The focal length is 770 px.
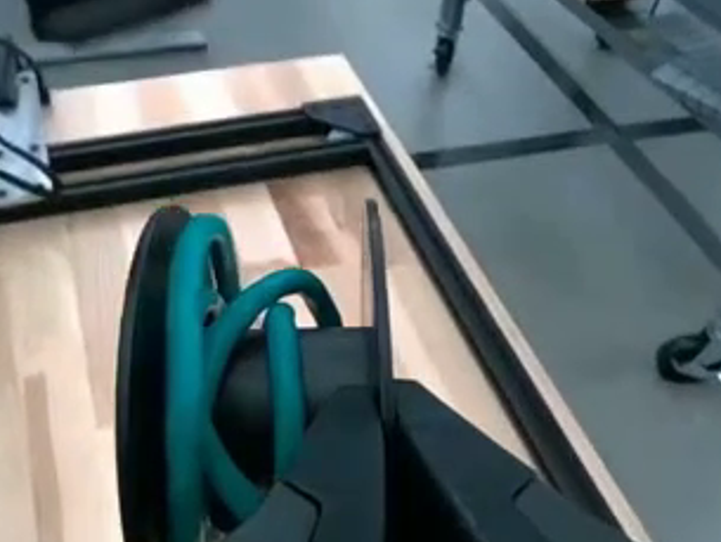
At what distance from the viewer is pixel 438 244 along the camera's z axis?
2.098ft

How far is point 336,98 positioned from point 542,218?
1.246m

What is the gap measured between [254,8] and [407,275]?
2.181m

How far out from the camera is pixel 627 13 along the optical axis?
180.5 centimetres

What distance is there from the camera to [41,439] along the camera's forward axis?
48.8 cm

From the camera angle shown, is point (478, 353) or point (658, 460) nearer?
point (478, 353)

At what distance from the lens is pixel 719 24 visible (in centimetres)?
135.3

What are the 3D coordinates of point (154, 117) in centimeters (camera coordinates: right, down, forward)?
(-20.6, -15.3, 75.2)

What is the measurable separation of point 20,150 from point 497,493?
2.186 ft

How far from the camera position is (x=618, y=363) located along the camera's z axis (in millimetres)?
1619

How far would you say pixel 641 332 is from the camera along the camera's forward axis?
168.4cm

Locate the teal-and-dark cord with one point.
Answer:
(185, 394)

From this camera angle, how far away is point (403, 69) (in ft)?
7.735

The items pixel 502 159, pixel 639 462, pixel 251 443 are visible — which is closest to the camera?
pixel 251 443

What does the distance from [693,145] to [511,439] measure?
192.7cm

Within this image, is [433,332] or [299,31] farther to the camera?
[299,31]

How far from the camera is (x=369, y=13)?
260.7cm

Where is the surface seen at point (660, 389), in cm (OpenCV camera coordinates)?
(59.8, 23.8, 157.8)
